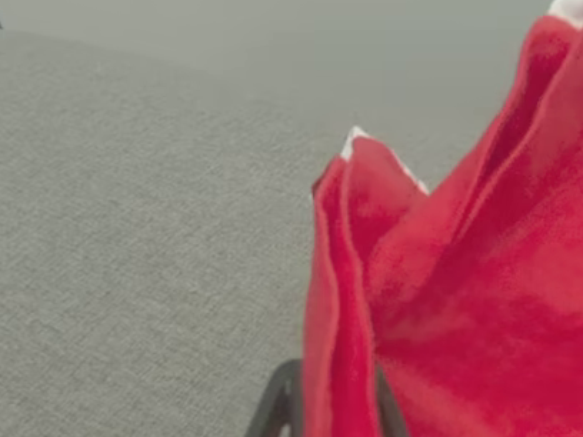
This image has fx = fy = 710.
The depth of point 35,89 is 0.43m.
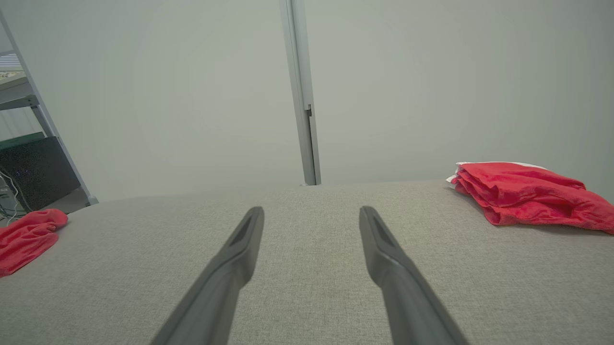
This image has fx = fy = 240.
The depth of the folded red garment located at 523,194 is 0.29m.
